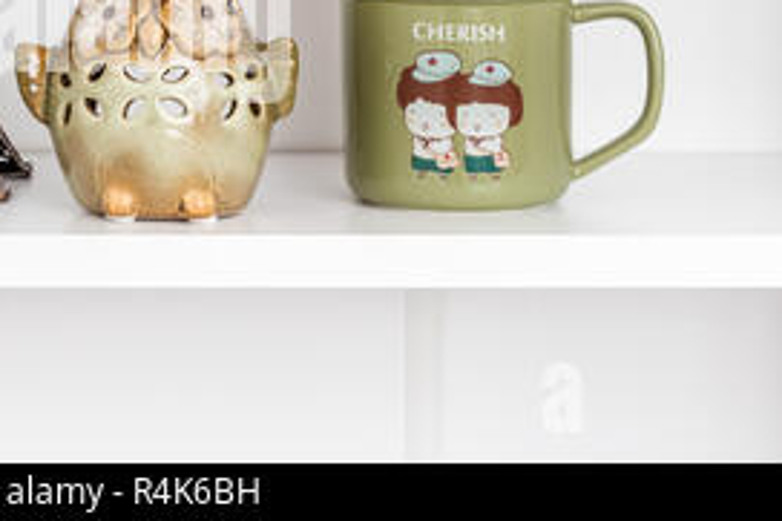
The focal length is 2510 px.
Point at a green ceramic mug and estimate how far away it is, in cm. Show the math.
Pixel: (472, 93)
Endpoints: (346, 110), (662, 67)
Size in pixels = sqrt((662 - 346)**2 + (110 - 67)**2) = 319 px
True size ~ 11.3 cm
Depth = focal length * true size / size in pixels = 2510 * 11.3 / 319 = 88.9 cm
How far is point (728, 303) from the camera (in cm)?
102.2
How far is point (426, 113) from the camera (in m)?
0.891
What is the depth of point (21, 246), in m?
0.853
